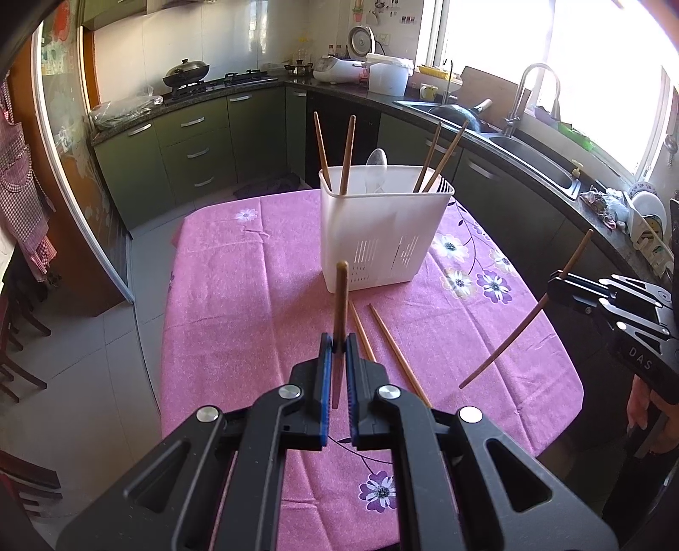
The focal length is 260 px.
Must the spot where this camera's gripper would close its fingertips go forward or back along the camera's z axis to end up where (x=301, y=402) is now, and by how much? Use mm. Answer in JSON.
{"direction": "back", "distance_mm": 54}

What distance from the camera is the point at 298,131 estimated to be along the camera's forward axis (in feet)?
4.92

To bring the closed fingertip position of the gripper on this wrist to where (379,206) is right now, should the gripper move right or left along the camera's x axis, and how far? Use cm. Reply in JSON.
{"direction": "right", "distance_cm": 4.2}

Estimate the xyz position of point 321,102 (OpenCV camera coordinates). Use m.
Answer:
(-0.081, -0.947, 1.181)

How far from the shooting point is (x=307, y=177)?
5.603ft

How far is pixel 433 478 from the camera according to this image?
45mm

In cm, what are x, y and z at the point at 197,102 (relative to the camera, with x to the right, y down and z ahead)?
(-81.4, -102.1, 110.3)

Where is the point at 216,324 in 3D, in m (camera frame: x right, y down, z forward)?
(-0.158, 0.060, 0.312)

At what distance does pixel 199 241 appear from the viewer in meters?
0.41

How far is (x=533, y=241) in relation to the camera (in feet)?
2.12

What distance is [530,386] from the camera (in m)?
0.27

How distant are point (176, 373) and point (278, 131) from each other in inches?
69.80

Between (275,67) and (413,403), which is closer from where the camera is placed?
(413,403)

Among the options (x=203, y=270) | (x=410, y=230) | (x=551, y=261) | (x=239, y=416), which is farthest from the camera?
(x=551, y=261)

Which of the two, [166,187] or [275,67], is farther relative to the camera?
[275,67]

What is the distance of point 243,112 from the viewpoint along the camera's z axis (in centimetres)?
134.3

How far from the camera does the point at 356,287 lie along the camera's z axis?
0.35 m

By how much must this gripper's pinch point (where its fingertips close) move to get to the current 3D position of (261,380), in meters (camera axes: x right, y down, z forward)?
(-0.085, 0.081, 0.140)

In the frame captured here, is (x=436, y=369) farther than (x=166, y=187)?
No

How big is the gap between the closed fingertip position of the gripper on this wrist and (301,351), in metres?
0.18

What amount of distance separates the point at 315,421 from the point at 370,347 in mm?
246

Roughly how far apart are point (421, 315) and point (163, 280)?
139.4cm

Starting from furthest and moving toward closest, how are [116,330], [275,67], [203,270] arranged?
[275,67] > [116,330] > [203,270]

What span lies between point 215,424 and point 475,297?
0.40 metres

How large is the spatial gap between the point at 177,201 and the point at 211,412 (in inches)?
73.04

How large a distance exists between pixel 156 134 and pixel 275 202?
1.30 meters

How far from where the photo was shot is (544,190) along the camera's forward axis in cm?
54.2
